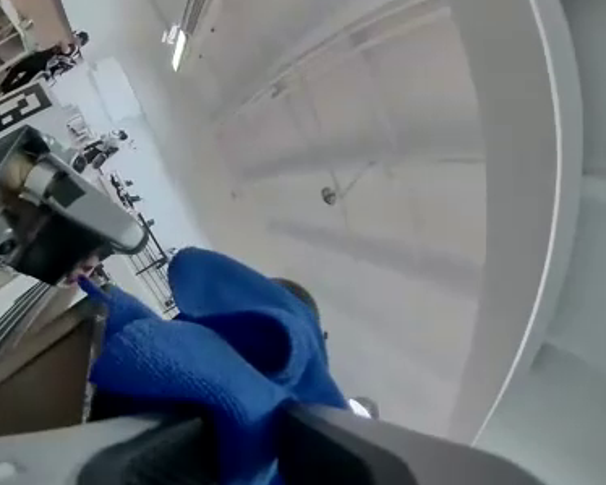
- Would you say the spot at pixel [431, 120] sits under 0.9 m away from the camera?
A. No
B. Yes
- A
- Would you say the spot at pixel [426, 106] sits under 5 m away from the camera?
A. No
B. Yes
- B
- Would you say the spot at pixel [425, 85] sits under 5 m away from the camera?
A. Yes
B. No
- A
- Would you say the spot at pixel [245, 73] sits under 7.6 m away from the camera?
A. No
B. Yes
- B
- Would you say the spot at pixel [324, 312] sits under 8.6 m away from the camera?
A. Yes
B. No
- A
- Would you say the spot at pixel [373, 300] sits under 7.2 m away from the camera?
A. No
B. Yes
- B
